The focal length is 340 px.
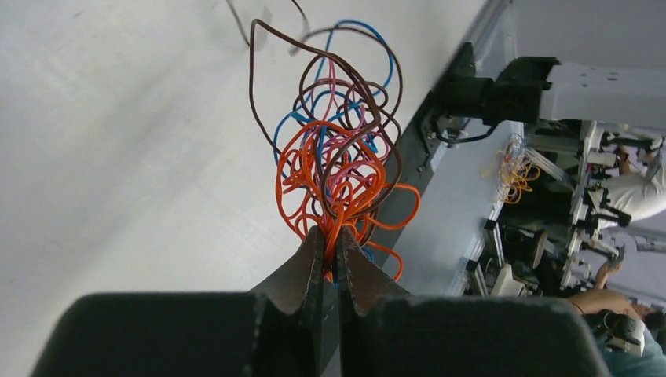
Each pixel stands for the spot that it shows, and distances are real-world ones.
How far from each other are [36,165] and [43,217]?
3.1 cm

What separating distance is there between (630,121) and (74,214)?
573mm

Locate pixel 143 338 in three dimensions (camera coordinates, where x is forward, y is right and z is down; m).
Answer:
(0.031, -0.018, 0.014)

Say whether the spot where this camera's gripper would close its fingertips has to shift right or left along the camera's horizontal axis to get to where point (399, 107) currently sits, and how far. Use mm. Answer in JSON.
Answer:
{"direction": "right", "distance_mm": 83}

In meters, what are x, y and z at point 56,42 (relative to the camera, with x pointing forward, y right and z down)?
(0.184, -0.154, -0.082)

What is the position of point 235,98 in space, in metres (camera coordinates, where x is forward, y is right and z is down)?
(0.272, -0.082, -0.074)

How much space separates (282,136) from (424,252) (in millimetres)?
410

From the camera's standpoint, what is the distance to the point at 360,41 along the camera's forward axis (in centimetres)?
36.8

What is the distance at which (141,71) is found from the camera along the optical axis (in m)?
0.218

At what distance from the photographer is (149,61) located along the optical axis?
221mm

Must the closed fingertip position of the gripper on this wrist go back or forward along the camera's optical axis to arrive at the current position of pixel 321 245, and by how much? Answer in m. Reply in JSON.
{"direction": "back", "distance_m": 0.030}

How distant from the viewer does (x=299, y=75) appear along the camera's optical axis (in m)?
0.316

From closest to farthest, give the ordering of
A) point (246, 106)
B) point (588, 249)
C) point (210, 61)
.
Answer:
point (210, 61) → point (246, 106) → point (588, 249)

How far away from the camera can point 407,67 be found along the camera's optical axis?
44.6cm

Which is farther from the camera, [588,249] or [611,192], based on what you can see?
[588,249]

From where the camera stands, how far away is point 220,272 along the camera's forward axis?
300 millimetres

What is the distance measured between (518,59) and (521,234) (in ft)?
11.103

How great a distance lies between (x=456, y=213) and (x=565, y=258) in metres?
3.558

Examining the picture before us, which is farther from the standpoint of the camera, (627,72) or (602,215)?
(602,215)

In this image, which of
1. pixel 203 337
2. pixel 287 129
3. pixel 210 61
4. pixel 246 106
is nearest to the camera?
pixel 203 337

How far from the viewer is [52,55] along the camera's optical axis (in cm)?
18.4

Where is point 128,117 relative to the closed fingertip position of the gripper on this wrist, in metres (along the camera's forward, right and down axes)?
(0.069, -0.134, -0.066)

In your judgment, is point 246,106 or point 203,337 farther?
point 246,106

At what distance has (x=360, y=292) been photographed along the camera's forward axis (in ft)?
0.256

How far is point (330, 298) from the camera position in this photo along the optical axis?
0.115 metres

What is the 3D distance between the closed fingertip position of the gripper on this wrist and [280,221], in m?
0.200

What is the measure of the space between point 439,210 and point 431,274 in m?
0.138
